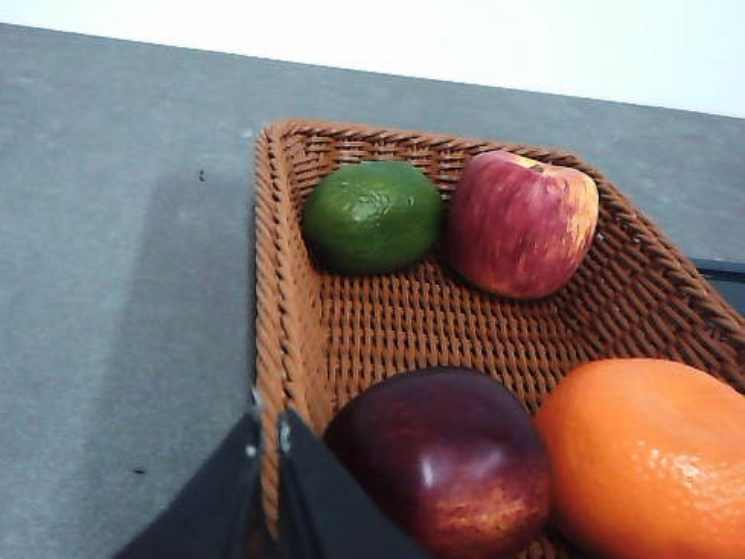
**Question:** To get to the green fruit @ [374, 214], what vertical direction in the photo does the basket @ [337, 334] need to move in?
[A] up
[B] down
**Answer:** A

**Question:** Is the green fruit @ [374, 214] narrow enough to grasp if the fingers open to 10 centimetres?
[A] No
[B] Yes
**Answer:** B

